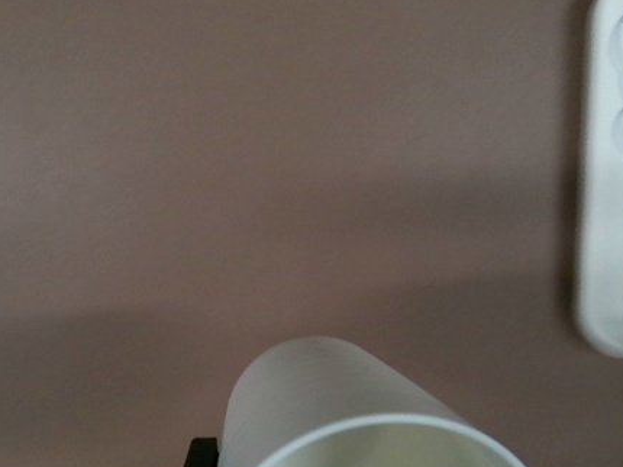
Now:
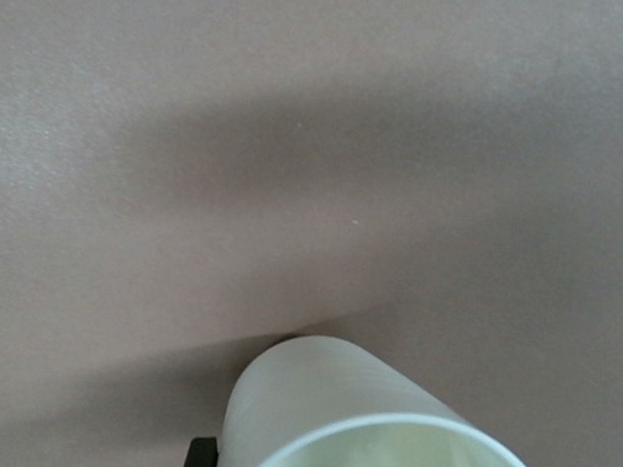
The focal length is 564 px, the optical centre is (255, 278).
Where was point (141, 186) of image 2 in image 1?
out of view
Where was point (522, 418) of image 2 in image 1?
[35, 462]
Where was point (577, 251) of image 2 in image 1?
[63, 366]
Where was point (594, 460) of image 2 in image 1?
out of view
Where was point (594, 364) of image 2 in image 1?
[79, 435]
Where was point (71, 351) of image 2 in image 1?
out of view
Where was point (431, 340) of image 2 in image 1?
out of view
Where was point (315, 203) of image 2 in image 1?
out of view
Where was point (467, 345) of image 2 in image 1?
out of view
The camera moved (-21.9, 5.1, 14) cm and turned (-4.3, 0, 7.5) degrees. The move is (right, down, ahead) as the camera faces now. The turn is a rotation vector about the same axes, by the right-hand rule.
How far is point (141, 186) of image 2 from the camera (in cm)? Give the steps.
Match in image 1: out of view, so can't triangulate
Depth ≈ 18.0 cm
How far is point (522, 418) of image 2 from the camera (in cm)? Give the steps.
Match in image 1: (35, 462)
Lens distortion: small
Corrected for the turn = (35, 462) rotated by (4.3, 0, -7.5) degrees = (63, 443)
Disparity in x = 63 - 522 = -459 px
Pixels from centre = 63 - 255 = -192 px
Depth = (focal length · move right - pixels from centre · move ahead) / disparity = (564 · (-21.9) - (-192) · 14) / (-459) = (-12351.6 - (-2688)) / (-459) = -9663.6 / (-459) = 21.1 cm
